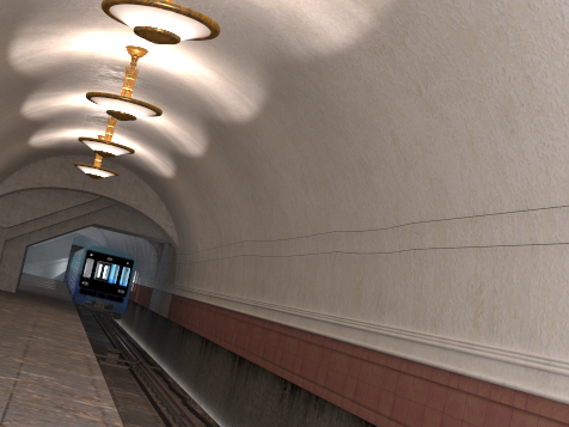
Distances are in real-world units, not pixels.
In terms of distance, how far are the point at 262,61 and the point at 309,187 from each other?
2.18 m

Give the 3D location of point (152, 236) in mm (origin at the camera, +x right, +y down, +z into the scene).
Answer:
(-3782, 653, 30195)

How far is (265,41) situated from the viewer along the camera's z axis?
10841 mm

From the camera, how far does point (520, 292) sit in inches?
302

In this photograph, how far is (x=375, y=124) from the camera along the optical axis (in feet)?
32.8

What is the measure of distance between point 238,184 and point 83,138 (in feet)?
9.23

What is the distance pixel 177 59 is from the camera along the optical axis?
13.4m

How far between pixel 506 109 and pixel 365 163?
3.41 meters

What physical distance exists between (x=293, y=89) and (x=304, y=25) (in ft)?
5.96

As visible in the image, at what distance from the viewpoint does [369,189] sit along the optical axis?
10886 millimetres

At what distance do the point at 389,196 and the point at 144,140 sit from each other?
11800 millimetres

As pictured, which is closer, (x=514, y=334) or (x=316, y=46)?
(x=514, y=334)

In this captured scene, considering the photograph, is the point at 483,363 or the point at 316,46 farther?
the point at 316,46

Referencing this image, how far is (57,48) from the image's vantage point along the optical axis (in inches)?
528

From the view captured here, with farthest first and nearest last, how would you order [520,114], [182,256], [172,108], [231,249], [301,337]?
[182,256] → [231,249] → [172,108] → [301,337] → [520,114]

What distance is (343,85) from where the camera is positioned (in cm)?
1015

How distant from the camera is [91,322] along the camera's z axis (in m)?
46.2

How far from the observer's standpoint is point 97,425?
7.85 metres

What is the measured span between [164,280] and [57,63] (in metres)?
17.5

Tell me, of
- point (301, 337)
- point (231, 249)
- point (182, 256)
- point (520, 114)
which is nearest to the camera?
point (520, 114)

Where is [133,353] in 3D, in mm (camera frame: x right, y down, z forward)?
(-4155, 3850, 28983)

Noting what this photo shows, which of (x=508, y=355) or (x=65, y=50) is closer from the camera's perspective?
(x=508, y=355)

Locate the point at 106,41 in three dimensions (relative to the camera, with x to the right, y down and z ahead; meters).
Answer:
(-2.24, -2.18, 13.21)
